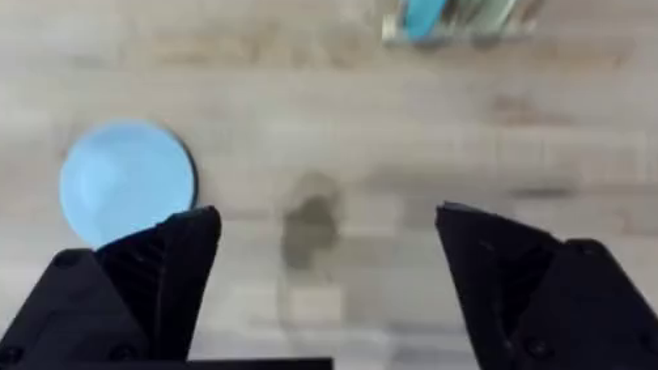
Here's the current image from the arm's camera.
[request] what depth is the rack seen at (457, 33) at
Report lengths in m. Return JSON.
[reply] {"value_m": 0.398}
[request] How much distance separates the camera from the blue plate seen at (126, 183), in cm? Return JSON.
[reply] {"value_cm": 40.5}
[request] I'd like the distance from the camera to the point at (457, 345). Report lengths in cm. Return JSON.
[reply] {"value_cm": 39.6}
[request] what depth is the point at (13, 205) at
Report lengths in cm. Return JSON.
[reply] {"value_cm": 41.1}
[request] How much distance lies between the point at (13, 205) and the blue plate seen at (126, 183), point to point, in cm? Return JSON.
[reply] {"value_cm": 10.3}
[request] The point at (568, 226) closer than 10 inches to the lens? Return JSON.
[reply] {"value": false}
